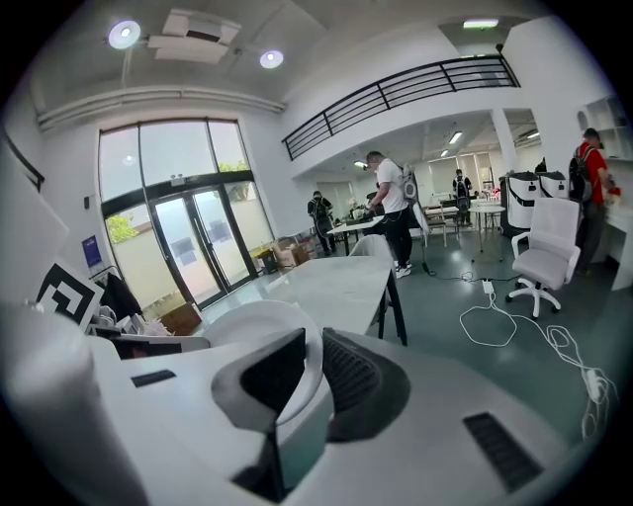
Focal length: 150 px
Which is more close to camera, pixel (279, 295) or pixel (193, 193)? pixel (279, 295)
Could you estimate how far pixel (328, 166) is from the camera, in meters? Leave out the unit. 4.45
what depth is pixel (224, 277) at
In meters, please. Leave out the unit. 2.94
Guess how far pixel (211, 161) is from the lens. In meters, please. Leave out the unit. 2.71
In this picture, how far from the camera is pixel (364, 323), in meters? Leave out the unit. 0.38
Say the depth of pixel (450, 209). In meters, please. Leave out the unit. 2.36
